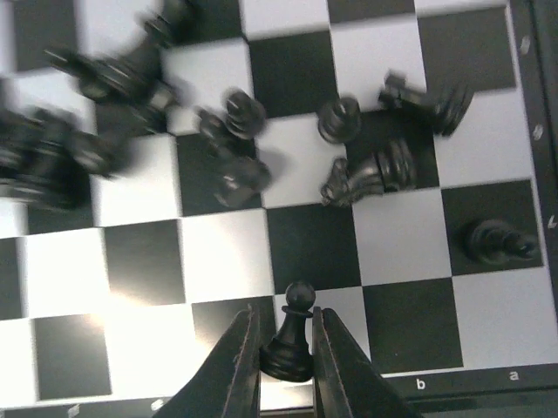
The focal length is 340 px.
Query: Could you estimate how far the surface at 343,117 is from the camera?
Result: 10.3 centimeters.
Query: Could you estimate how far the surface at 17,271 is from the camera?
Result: 13.0 centimeters.
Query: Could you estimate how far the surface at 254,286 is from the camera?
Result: 12.4 centimeters.
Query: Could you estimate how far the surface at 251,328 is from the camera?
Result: 7.8 centimeters.
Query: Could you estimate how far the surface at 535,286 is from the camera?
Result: 11.7 centimeters.
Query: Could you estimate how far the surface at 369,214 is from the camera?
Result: 12.2 centimeters.
